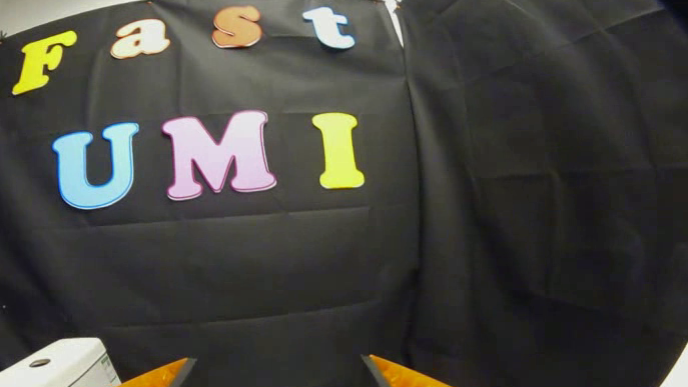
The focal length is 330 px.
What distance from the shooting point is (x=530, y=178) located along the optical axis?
2.496 ft

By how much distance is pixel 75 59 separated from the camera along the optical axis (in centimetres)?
83.0

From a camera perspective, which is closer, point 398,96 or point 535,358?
point 535,358

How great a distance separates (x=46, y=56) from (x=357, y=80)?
1242 mm

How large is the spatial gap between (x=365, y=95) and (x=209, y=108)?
20.59 inches

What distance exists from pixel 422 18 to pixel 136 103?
1.083 metres

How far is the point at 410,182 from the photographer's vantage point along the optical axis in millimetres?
1089

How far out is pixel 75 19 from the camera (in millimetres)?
857

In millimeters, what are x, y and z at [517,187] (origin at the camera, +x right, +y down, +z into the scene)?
(467, -32, 797)

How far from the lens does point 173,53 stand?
0.962 m

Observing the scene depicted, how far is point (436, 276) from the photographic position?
1.008 meters

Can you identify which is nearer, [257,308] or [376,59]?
[257,308]

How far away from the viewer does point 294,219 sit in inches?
37.08

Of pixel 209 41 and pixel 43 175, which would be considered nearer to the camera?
pixel 43 175

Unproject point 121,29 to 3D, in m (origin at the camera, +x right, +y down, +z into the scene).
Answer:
(-0.803, -0.787, 0.914)

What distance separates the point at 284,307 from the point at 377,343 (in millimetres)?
364

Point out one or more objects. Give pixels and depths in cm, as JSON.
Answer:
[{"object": "white cistern", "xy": [42, 378], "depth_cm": 24.7}]

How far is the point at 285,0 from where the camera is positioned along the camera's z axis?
114.1cm
